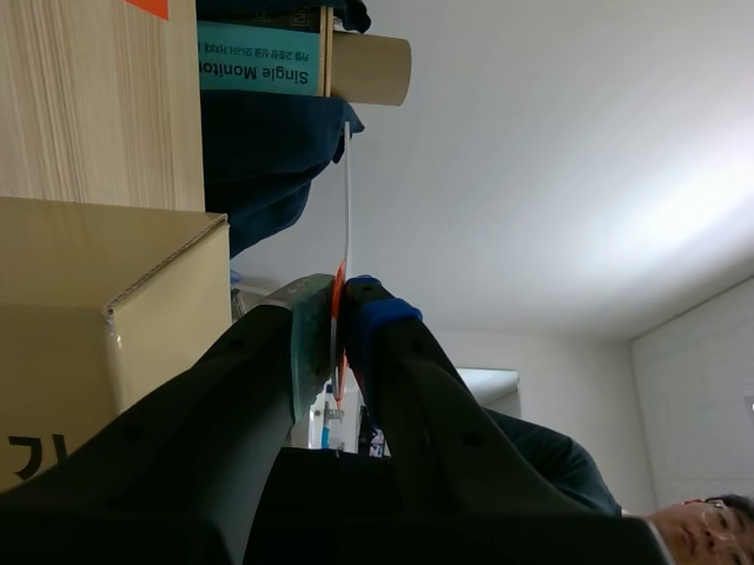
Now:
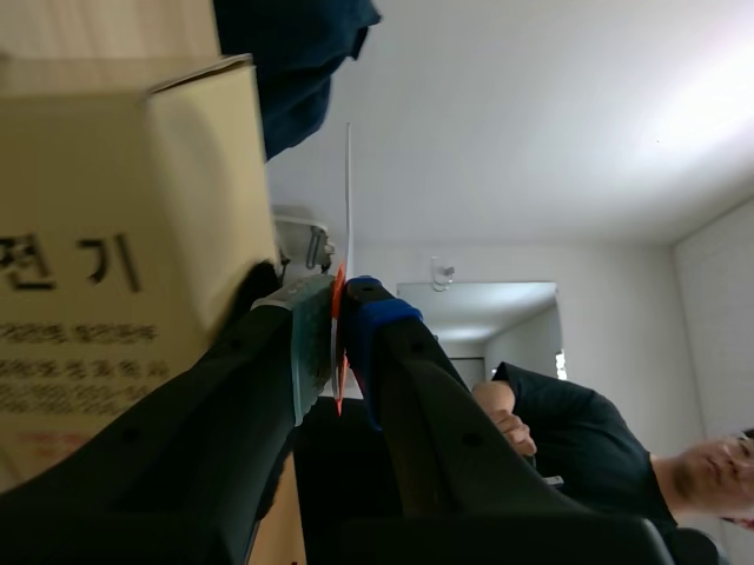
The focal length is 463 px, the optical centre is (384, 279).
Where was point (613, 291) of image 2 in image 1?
[573, 384]
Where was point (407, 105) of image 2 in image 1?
[383, 194]
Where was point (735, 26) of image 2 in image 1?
[681, 158]
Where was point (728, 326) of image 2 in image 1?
[683, 428]
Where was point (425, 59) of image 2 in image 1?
[404, 156]
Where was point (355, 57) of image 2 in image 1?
[336, 161]
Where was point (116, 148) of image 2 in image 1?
[69, 359]
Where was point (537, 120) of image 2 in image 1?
[506, 219]
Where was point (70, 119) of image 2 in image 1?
[24, 330]
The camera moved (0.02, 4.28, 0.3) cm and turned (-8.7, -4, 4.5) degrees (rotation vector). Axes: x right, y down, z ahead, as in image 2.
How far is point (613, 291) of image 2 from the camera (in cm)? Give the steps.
Match in image 1: (573, 384)
Lens distortion: small
With the camera's turn undone = (573, 384) rotated by (8.7, 4, -4.5) degrees = (613, 298)
Shift in y = 298 − 291 = 7 px, too small to triangulate
Depth by eye ≈ 246.1 cm
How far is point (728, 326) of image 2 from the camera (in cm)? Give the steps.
Match in image 1: (683, 428)
Lens distortion: small
With the camera's turn undone = (683, 428) rotated by (8.7, 4, -4.5) degrees = (728, 334)
Shift in y = 334 − 326 = 8 px, too small to triangulate
Depth by eye ≈ 207.3 cm
